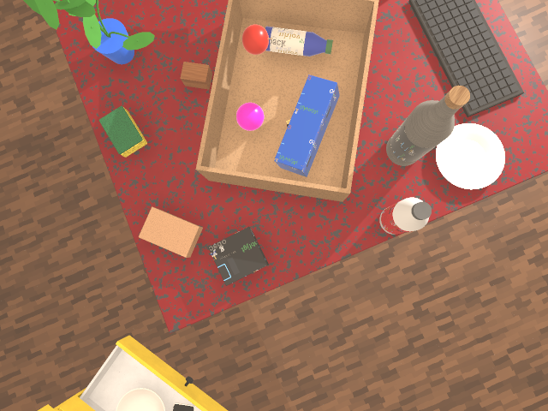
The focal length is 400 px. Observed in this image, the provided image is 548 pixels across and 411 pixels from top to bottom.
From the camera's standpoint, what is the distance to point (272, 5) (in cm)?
86.6

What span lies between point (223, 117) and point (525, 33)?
4.704ft

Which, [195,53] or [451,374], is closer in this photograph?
[195,53]

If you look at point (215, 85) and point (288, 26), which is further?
point (288, 26)

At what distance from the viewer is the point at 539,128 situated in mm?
869

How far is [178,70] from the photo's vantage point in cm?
92.8

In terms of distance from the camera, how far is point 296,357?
4.962ft

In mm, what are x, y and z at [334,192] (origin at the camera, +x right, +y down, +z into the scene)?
(116, -25, 766)

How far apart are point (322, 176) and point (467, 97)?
1.176ft

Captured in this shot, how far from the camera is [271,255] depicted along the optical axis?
2.840ft

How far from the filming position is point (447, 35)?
0.887 m

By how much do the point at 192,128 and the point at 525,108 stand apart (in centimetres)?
73.9

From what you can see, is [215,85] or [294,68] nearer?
[215,85]

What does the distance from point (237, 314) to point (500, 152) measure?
42.27 inches

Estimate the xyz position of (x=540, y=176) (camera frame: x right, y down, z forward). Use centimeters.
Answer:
(103.3, -11.1, 154.6)

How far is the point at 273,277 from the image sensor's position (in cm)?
86.0

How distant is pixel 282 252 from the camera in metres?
0.865
